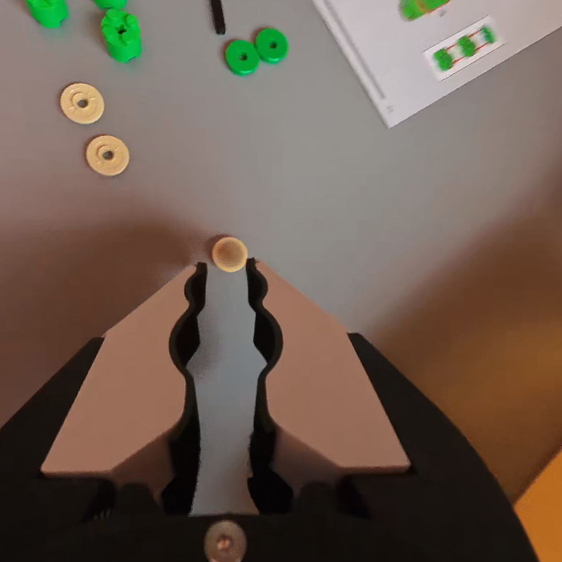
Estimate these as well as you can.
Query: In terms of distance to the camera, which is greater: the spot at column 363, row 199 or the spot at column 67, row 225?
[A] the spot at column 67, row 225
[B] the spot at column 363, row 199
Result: B
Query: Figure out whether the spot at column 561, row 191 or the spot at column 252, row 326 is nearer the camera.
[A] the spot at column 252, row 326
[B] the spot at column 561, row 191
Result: A
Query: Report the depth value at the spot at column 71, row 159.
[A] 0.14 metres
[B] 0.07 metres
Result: A
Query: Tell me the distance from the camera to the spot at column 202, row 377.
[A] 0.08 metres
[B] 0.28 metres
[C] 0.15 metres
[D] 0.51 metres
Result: C
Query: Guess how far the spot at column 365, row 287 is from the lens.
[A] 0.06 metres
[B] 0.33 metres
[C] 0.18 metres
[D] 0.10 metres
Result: C
